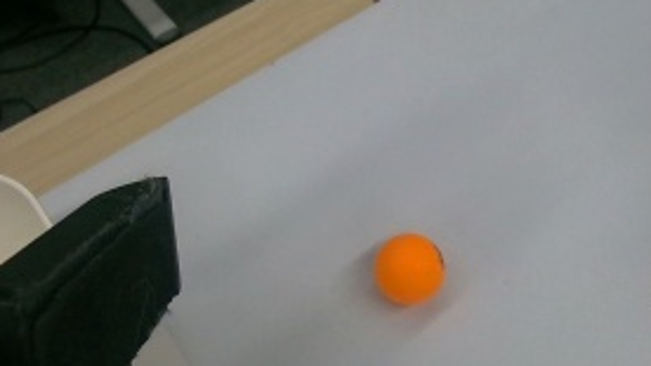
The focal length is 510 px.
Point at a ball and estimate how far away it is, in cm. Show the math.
Location: (409, 268)
Edge pixels: (371, 269), (444, 269)
Size in the image = 444 − 371 = 73 px
True size ≈ 4.1 cm
Distance = focal length × true size ÷ size in the image = 510 × 4.1 ÷ 73 = 28.6 cm
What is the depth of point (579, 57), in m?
0.419
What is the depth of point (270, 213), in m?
0.346
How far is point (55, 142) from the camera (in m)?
0.397
